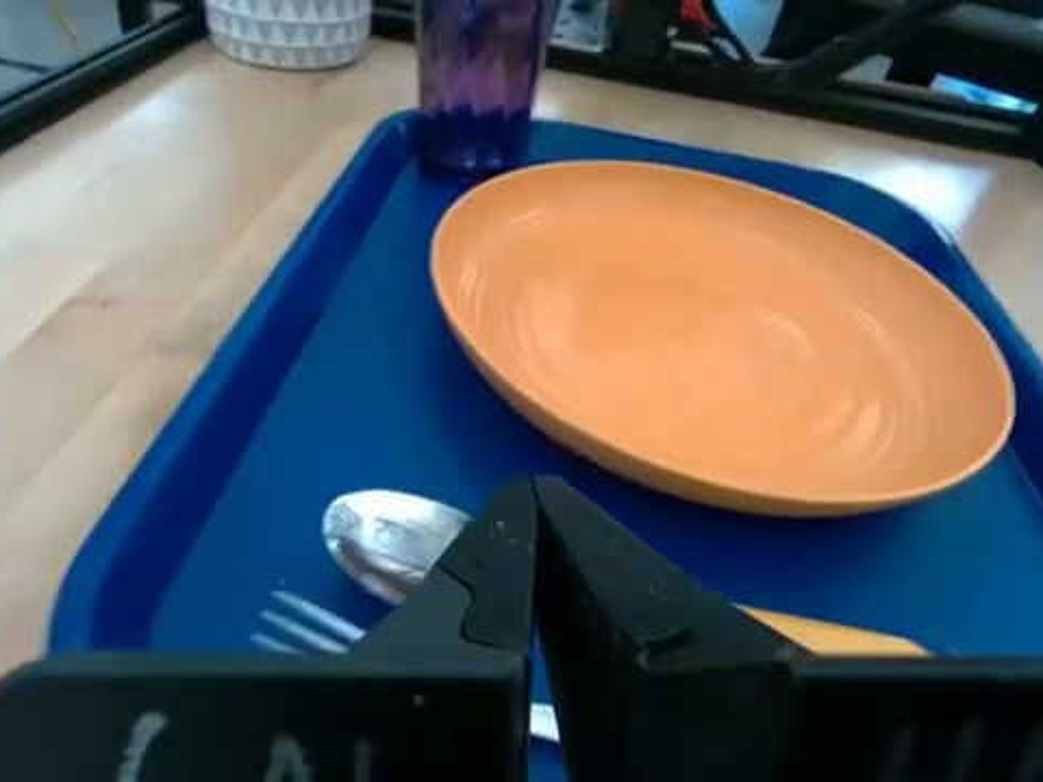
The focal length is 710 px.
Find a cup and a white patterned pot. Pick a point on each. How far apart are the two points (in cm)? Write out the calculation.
Cup: at (481, 35), depth ≈ 38.4 cm
White patterned pot: at (277, 33), depth ≈ 54.0 cm
Difference across the image ≈ 17.5 cm
Depth difference = 54.0 - 38.4 = 15.6 cm
Total distance = √(difference across the image² + depth difference²) = √(17.5² + 15.6²) = 23.4 cm
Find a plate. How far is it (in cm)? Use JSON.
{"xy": [731, 348], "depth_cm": 34.6}
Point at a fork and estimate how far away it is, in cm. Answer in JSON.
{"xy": [316, 631], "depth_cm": 22.1}
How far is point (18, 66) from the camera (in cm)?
270.1
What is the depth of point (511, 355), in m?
0.310
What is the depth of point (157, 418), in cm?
27.9
